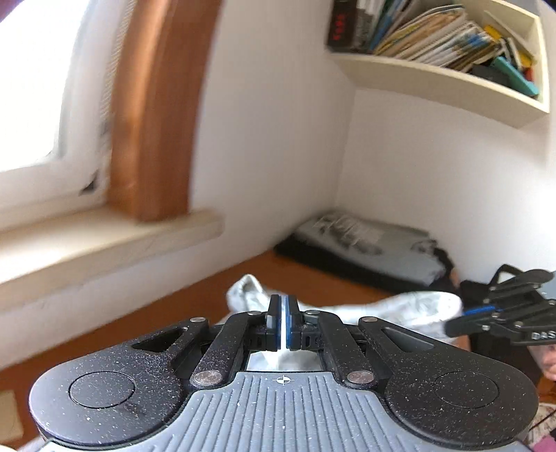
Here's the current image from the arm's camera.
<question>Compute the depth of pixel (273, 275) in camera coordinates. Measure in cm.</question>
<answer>~44.6 cm</answer>
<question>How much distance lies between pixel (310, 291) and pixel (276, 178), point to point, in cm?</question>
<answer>~21.7 cm</answer>
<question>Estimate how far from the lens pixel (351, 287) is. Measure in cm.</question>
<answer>~45.1 cm</answer>
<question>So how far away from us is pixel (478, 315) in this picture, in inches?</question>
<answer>~6.5 in</answer>
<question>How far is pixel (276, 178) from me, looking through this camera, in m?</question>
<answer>~0.481 m</answer>
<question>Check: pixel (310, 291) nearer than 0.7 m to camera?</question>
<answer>yes</answer>
